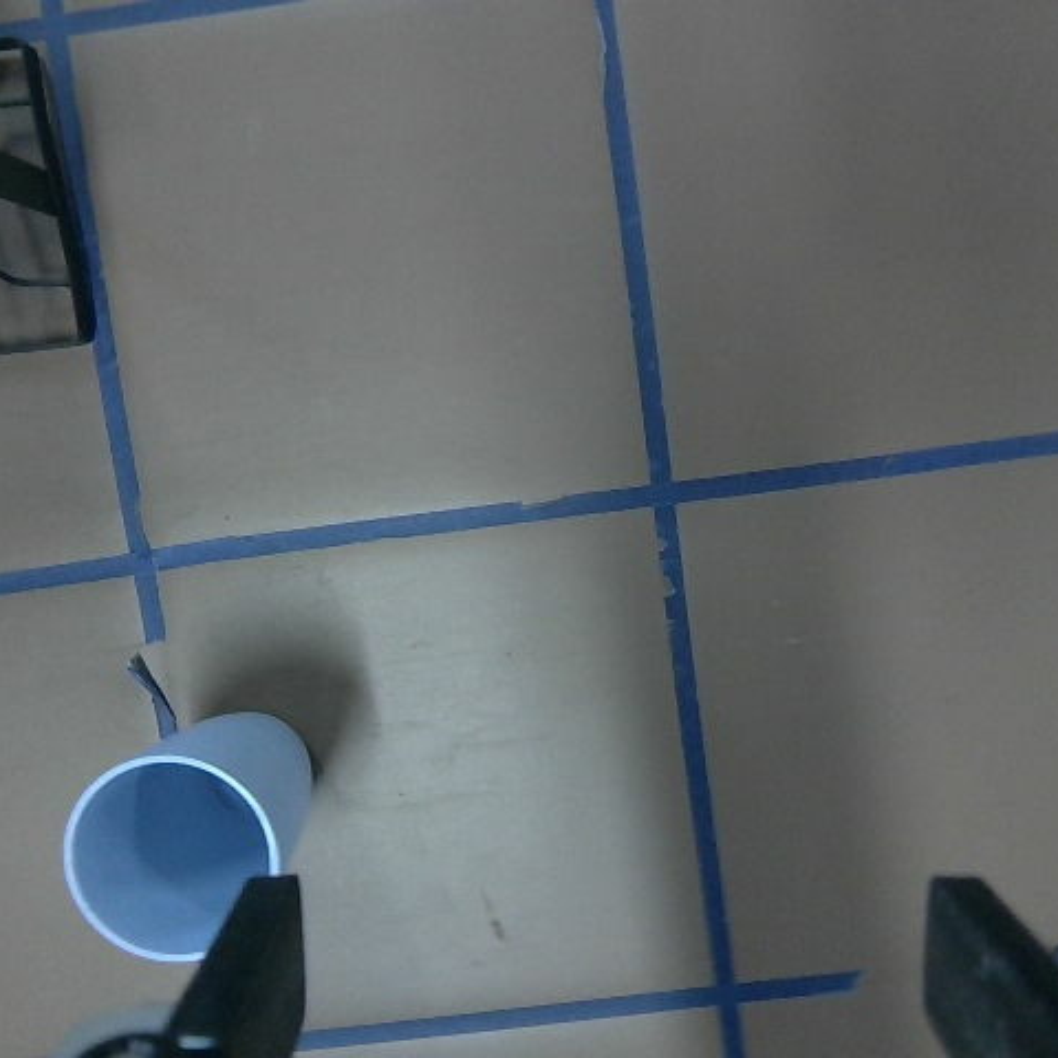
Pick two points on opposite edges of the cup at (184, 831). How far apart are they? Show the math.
Actual size: about 11.4 cm
Edge pixels: (93, 927), (286, 724)
Size in the image = sqrt((286 - 93)^2 + (927 - 724)^2) = 280 px
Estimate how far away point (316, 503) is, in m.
0.465
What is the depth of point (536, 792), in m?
0.476
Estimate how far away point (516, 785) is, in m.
0.476
